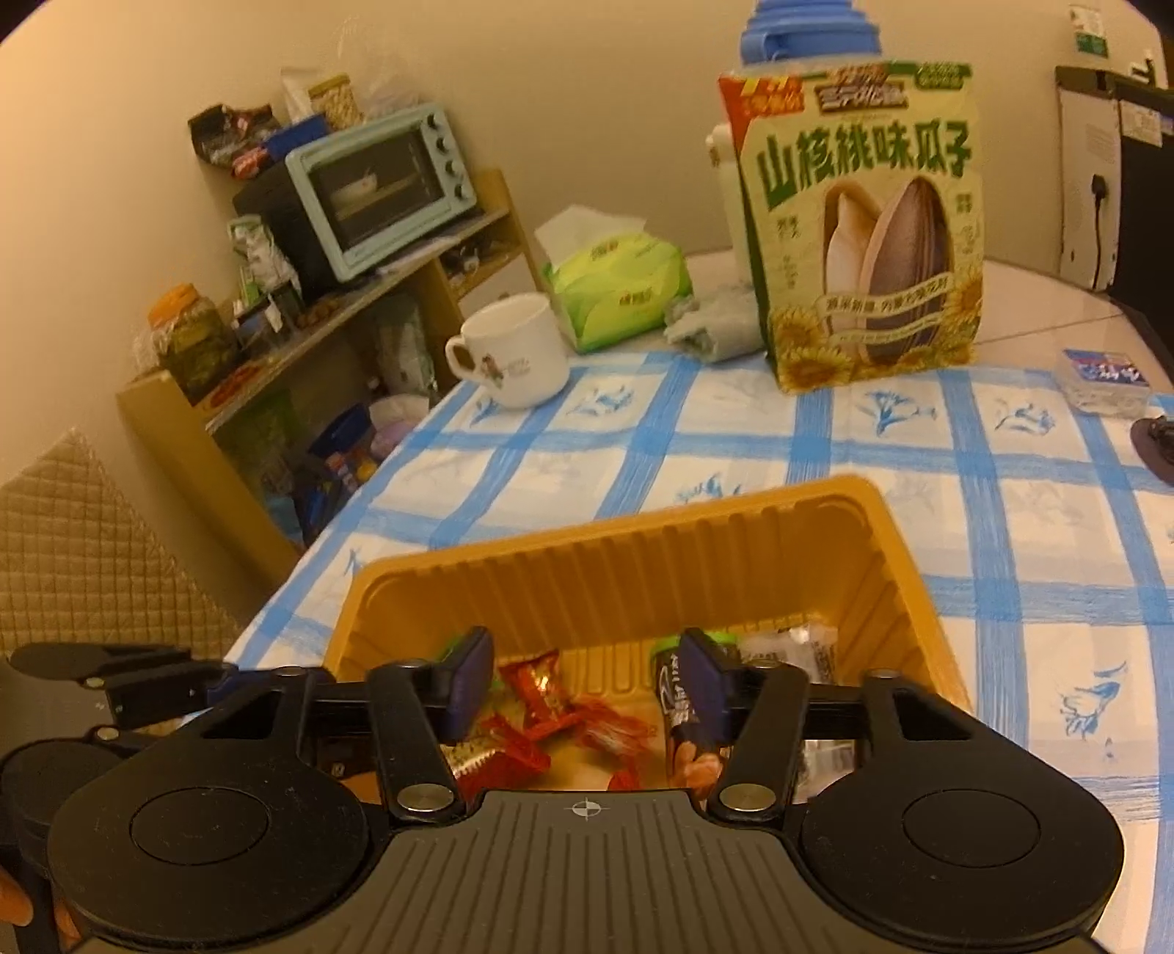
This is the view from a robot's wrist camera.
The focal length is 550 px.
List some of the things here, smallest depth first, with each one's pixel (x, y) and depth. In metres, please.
- black snack canister: [695, 762], 0.200 m
- red candy wrapper: [497, 754], 0.226 m
- clear plastic packet: [809, 646], 0.228 m
- red candy wrapper: [600, 727], 0.237 m
- orange plastic basket: [832, 551], 0.239 m
- red candy wrapper: [537, 681], 0.261 m
- sunflower seed bag: [861, 185], 0.285 m
- gray cloth: [723, 324], 0.439 m
- white mug: [513, 347], 0.448 m
- green tissue pack: [610, 281], 0.508 m
- jar with orange lid: [191, 340], 0.775 m
- jar with orange lid: [334, 97], 0.804 m
- wooden shelf: [488, 268], 1.153 m

